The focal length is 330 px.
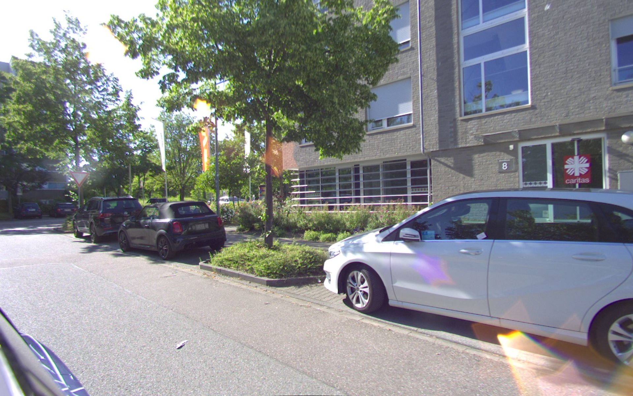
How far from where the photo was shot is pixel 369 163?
14.3 metres

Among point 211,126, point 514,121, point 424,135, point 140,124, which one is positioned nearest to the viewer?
point 211,126

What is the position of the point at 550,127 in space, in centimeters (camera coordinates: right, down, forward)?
(695, -197, 957)

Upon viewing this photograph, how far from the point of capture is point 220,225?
9.10 metres

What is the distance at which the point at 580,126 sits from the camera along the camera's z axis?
9.08m

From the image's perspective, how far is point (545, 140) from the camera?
31.9 ft

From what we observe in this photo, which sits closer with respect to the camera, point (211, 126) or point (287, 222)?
point (211, 126)

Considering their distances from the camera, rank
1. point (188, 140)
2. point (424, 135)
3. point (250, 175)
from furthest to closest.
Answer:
point (188, 140), point (250, 175), point (424, 135)

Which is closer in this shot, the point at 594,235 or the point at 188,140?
the point at 594,235

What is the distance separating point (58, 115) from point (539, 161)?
2033 cm

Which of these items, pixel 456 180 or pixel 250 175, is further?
pixel 250 175

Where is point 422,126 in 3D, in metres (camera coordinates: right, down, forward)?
(4.04, -2.51, 12.03)

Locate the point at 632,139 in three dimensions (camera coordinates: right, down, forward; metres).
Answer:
(8.19, -1.43, 8.39)

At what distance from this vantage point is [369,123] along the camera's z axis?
5714mm

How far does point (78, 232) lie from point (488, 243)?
15.2 metres

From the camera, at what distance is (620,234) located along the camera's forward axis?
2795 mm

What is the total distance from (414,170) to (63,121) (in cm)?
1545

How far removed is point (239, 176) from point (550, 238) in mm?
19232

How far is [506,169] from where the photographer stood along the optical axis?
10334 mm

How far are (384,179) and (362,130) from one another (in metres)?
8.09

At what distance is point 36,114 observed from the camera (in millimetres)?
14699

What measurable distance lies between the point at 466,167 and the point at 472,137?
983mm

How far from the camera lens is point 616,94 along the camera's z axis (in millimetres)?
8620
